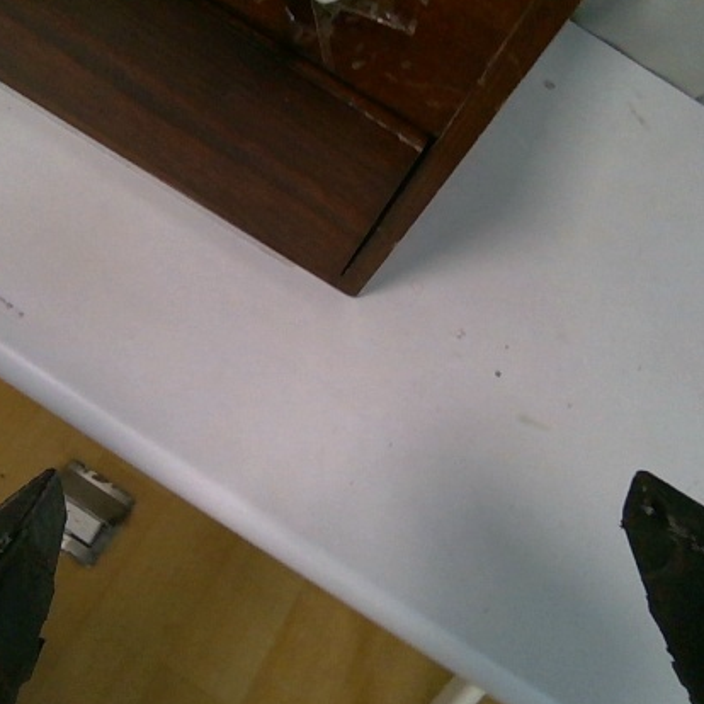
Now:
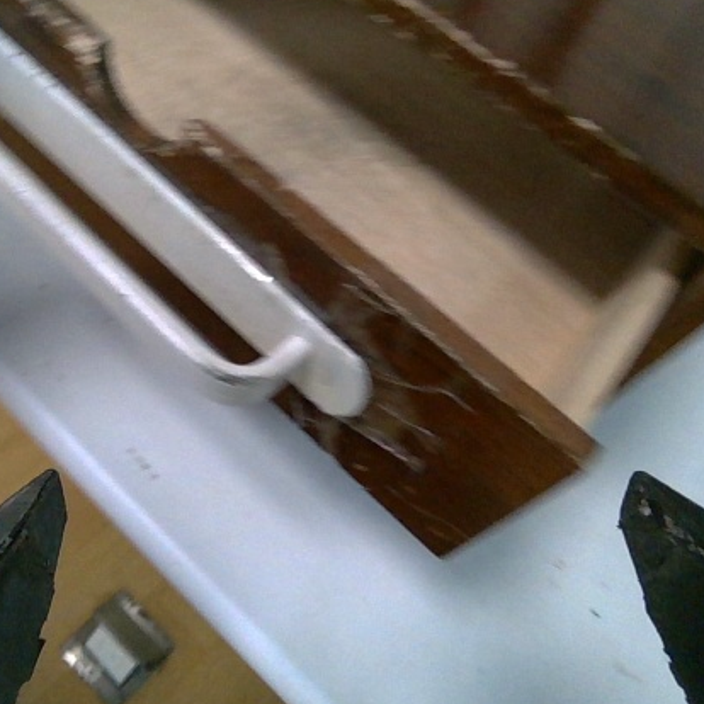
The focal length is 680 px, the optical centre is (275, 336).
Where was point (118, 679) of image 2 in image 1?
[86, 539]
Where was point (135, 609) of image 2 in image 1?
[89, 474]
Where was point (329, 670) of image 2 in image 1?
[237, 472]
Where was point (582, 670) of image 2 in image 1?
[489, 428]
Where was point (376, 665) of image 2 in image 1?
[285, 459]
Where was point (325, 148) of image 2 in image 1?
out of view
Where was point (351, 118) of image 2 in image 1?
out of view
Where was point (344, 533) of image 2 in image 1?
[236, 339]
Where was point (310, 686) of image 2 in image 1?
[219, 489]
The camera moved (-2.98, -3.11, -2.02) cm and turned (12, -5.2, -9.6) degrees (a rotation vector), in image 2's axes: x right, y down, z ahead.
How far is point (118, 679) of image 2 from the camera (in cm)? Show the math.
Match in image 1: (86, 539)
Lens distortion: small
With the camera's turn undone = (86, 539) rotated by (-12, 5.2, 9.6) degrees = (93, 666)
Shift in x = 93 - 118 = -25 px
Pixels from centre = 93 - 275 = -182 px
Depth = (focal length * move right - pixels from centre * move ahead) / shift = (680 * (-2.98) - (-182) * (-2.02)) / (-25) = (-2026.4 - 367.64) / (-25) = -2394.04 / (-25) = 95.8 cm
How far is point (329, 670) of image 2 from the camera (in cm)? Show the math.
Match in image 1: (237, 472)
Lens distortion: small
With the camera's turn undone = (237, 472) rotated by (-12, 5.2, 9.6) degrees = (262, 624)
Shift in x = 262 - 329 = -67 px
Pixels from centre = 262 - 275 = -13 px
Depth = (focal length * move right - pixels from centre * move ahead) / shift = (680 * (-2.98) - (-13) * (-2.02)) / (-67) = (-2026.4 - 26.26) / (-67) = -2052.66 / (-67) = 30.6 cm
